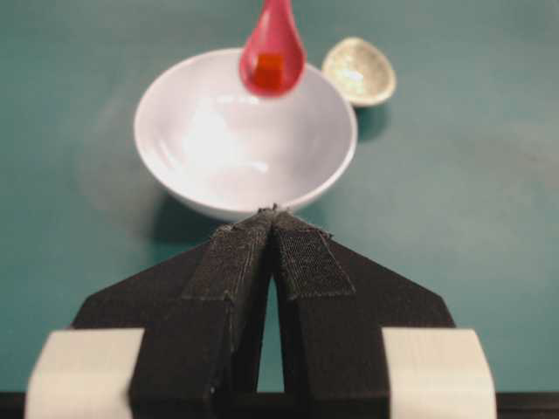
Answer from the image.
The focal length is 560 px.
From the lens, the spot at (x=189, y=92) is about 25.6 cm away.
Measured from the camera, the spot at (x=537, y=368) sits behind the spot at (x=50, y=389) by 15.4 cm.
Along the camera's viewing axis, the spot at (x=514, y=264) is 24.9 cm out.
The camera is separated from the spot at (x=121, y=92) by 29.6 cm.
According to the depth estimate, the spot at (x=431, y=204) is 26.6 cm from the camera.
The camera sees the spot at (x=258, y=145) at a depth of 27.0 cm.
